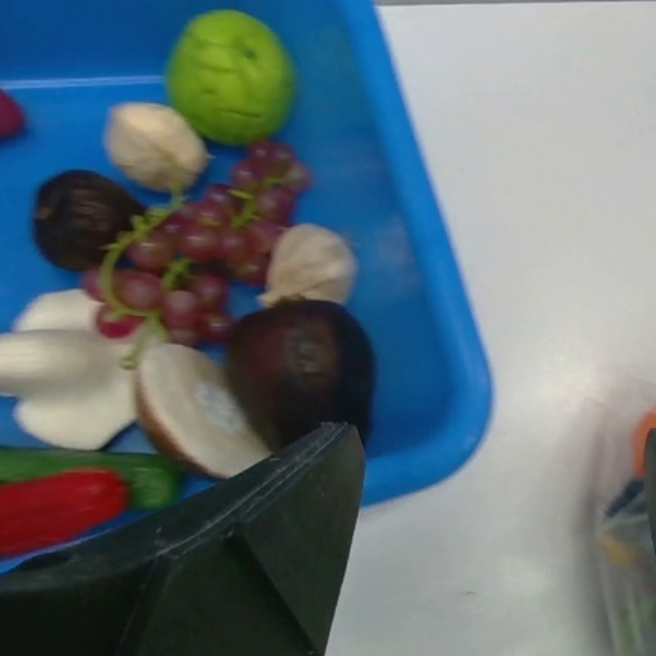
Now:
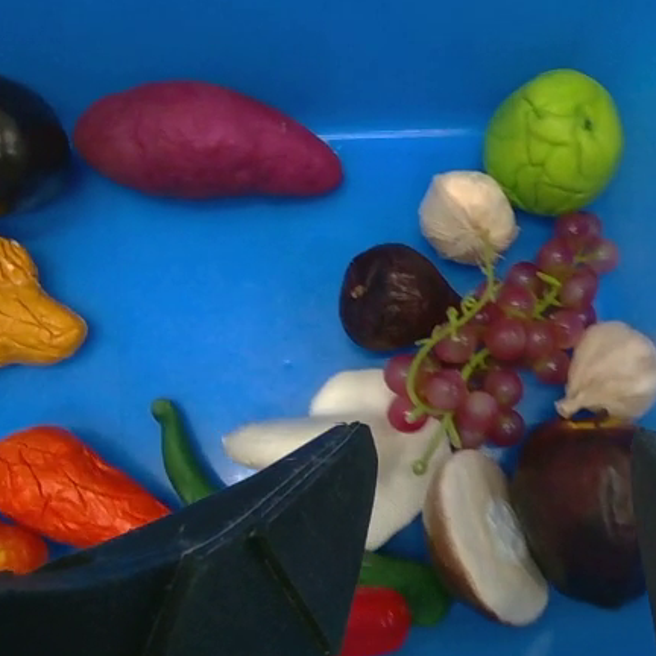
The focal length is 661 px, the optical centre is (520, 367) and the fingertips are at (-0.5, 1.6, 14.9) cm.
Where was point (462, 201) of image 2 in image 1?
[141, 127]
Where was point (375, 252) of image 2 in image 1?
[59, 178]
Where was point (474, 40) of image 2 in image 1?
out of view
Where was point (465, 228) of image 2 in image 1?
[147, 151]
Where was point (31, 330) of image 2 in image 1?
out of view
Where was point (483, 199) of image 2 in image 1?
[164, 125]
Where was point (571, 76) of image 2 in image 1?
[231, 14]
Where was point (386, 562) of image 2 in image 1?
[109, 458]
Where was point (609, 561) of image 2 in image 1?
[308, 409]
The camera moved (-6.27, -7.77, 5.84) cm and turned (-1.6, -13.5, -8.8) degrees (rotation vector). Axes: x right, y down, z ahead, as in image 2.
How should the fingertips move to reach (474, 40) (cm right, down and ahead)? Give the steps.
Match in image 1: out of view, so can't triangulate
Estimated depth ≈ 30.3 cm
Right of the camera = (x - centre x) · depth / focal length = (474 - 520) · 30.3 / 661 = -2.1 cm
Down from the camera = (y - centre y) · depth / focal length = (40 - 367) · 30.3 / 661 = -15.0 cm
Offset = (right, down, depth) - fingertips = (-2.1, -15.0, 30.3) - (-0.5, 1.6, 14.9) = (-1.6, -16.6, 15.4) cm
Is that point where the fingertips would close? no
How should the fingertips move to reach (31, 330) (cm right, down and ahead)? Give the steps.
Match in image 1: out of view, so can't triangulate
Estimated depth ≈ 28.1 cm
Right of the camera ≈ -21.1 cm
Down from the camera ≈ -1.6 cm
Offset = (right, down, depth) - fingertips = (-21.1, -1.6, 28.1) - (-0.5, 1.6, 14.9) = (-20.6, -3.2, 13.2) cm
Is that point where the fingertips would close? no
